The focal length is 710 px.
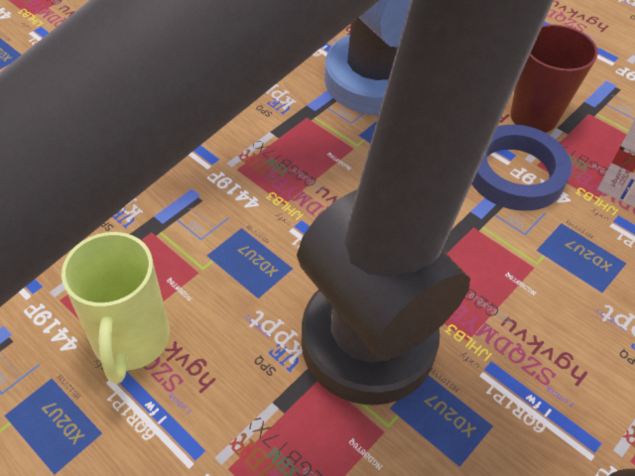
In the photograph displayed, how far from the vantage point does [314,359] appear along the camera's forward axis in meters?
0.633

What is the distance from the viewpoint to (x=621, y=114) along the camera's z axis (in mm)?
886

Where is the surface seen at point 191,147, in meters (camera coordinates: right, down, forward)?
(-0.052, -0.038, 0.294)

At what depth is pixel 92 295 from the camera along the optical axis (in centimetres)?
65.0

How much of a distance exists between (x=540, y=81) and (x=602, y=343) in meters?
0.293

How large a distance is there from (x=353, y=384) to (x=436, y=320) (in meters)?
0.096

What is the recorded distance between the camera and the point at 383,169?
0.470 meters

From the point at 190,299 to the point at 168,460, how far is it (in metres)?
0.162

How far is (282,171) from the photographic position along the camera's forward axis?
81.1cm

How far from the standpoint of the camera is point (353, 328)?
0.563 metres

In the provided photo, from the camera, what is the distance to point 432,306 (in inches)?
21.74

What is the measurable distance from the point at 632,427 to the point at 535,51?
17.02 inches

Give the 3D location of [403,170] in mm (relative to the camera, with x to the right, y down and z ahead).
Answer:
(55, -43, 457)

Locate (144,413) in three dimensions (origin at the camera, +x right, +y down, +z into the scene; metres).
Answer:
(-0.155, 0.157, 0.630)

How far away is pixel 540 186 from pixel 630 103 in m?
0.221

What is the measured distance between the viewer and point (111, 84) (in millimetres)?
262

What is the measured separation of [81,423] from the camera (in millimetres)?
621
